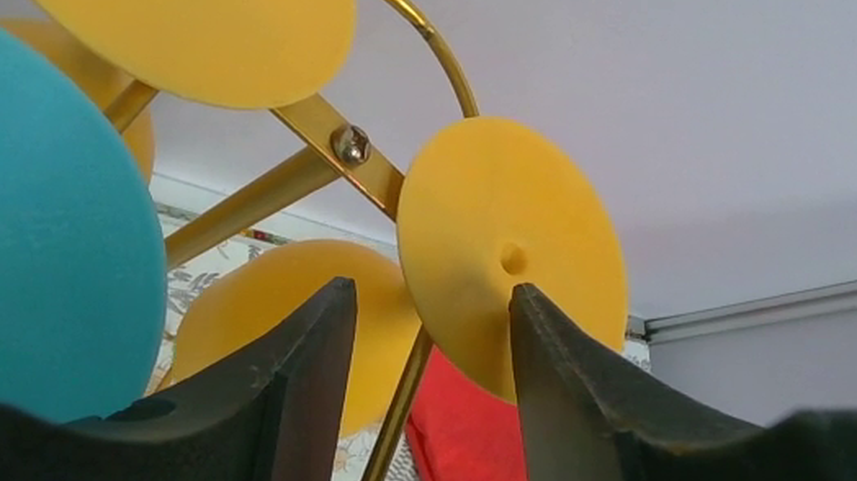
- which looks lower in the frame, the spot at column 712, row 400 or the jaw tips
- The spot at column 712, row 400 is lower in the frame.
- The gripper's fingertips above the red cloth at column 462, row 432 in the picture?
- Yes.
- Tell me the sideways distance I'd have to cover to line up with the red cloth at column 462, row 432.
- That's 2.1 centimeters right.
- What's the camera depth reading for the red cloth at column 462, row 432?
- Looks like 54.5 centimeters.
